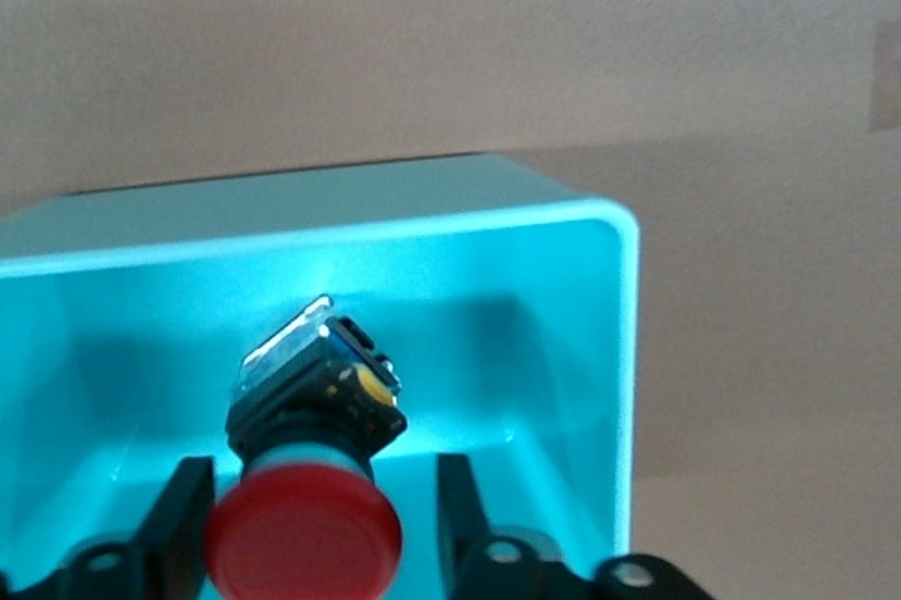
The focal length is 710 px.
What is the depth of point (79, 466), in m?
0.201
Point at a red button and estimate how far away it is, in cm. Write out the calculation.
Position in the image: (305, 536)
Endpoints: (204, 546), (400, 546)
Size in pixels = 400 − 204 = 196 px
Actual size ≈ 3.6 cm
Depth = focal length × actual size / size in pixels = 710 × 3.6 / 196 = 13.0 cm
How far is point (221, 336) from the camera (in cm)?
20.5
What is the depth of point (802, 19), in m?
0.183
